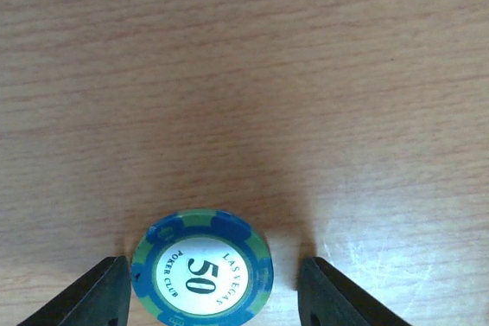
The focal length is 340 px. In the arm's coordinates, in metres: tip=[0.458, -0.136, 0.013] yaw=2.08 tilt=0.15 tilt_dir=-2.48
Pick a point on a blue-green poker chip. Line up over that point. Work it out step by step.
Blue-green poker chip: at (202, 265)
Where the gripper would land: (214, 277)
Gap right in the picture: about -0.003 m
Gap up in the picture: about 0.005 m
Picture right, in the arm's axes = (cos(yaw), sin(yaw)) = (cos(2.08), sin(2.08)) = (-0.487, 0.873)
Picture up, in the arm's axes = (-sin(yaw), cos(yaw)) = (-0.873, -0.487)
Move = gap right * picture right + gap up * picture up = -0.003 * (-0.487, 0.873) + 0.005 * (-0.873, -0.487) = (-0.003, -0.005) m
Goal = tip + move = (0.458, -0.136) + (-0.003, -0.005) = (0.455, -0.141) m
Length of the move = sqrt((-0.003)^2 + (-0.005)^2) = 0.006 m
Lined up before the move (within 0.02 m)? 0.006 < 0.02, so yes
